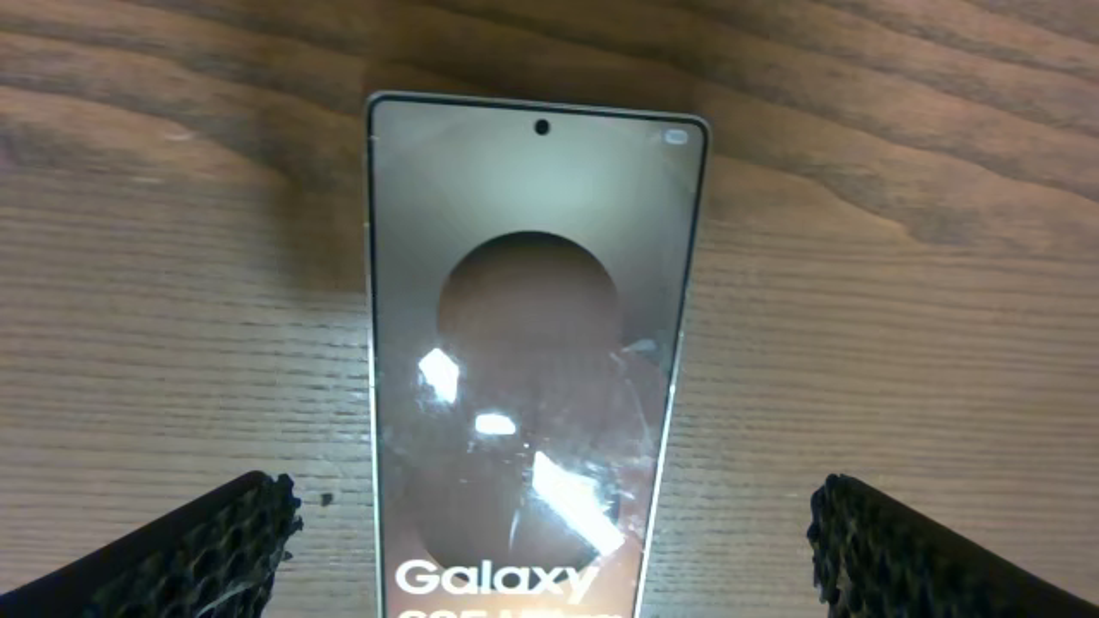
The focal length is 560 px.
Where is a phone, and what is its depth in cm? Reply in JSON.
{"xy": [536, 196], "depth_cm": 13.4}
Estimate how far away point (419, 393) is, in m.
0.148
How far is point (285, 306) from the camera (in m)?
0.141
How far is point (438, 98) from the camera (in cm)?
12.6
